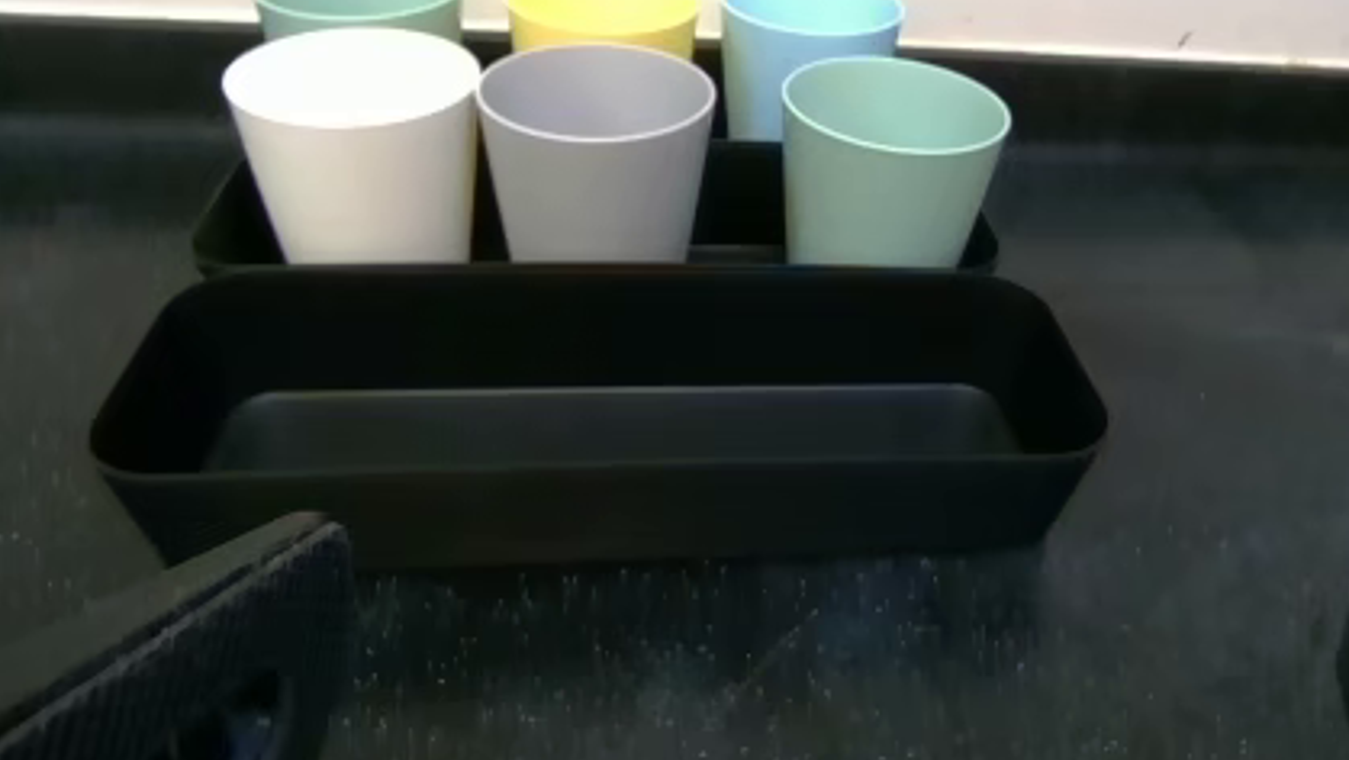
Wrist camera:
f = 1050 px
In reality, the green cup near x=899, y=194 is 7 centimetres wide.
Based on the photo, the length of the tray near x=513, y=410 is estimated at 26 centimetres.
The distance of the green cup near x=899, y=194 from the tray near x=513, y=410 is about 14 centimetres.
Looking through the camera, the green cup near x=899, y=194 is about 33 centimetres away.
